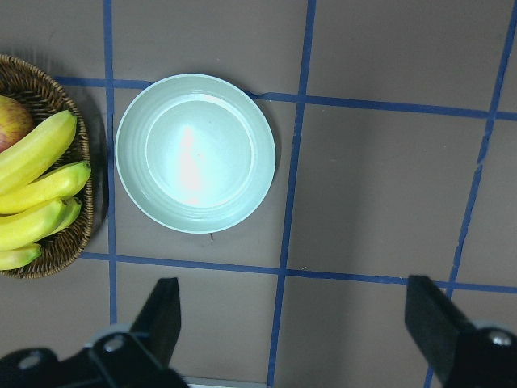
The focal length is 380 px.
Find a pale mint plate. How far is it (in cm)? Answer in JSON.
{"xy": [195, 145], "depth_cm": 47.7}
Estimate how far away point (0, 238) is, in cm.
43.2
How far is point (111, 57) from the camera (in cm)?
45.7
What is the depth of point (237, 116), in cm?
46.5
